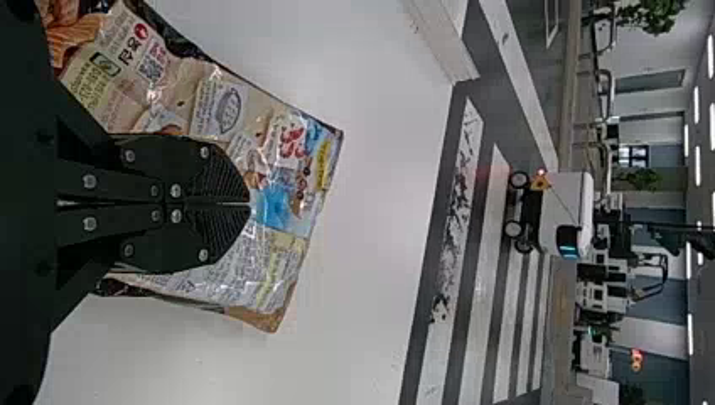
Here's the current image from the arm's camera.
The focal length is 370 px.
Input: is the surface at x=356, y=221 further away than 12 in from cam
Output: yep
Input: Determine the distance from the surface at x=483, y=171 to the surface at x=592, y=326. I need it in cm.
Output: Straight line: 687.2 cm.
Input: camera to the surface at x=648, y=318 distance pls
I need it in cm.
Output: It's roughly 1043.1 cm from the lens.
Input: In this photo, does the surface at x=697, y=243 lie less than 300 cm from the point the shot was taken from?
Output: nope
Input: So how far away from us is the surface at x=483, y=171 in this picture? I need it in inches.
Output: The depth is 120.4 in.
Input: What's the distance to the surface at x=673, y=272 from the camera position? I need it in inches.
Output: I'd say 415.8 in.
